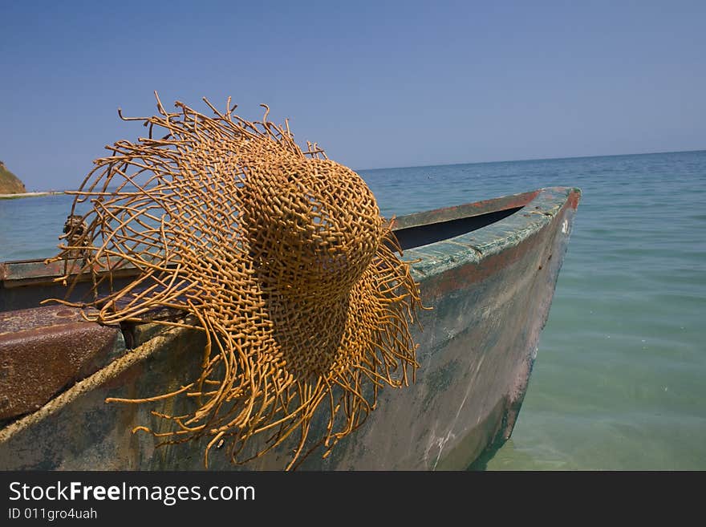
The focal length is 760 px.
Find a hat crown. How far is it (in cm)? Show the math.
Position in the image: (310, 227)
Endpoints: (271, 163), (348, 291)
Size in the image = sqrt((348 - 271)**2 + (291 - 163)**2) = 149 px
True size ~ 17.2 cm
Distance from the camera = focal length * true size / size in the image = 760 * 17.2 / 149 = 87.7 cm
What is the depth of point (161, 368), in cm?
86.0
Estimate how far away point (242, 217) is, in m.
0.894
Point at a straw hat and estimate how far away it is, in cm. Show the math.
Position in the image: (254, 274)
Endpoints: (142, 120), (367, 412)
Size in the image = sqrt((367 - 142)**2 + (412 - 120)**2) = 369 px
True size ~ 42.7 cm
Distance from the camera = focal length * true size / size in the image = 760 * 42.7 / 369 = 87.9 cm
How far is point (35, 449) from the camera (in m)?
0.803
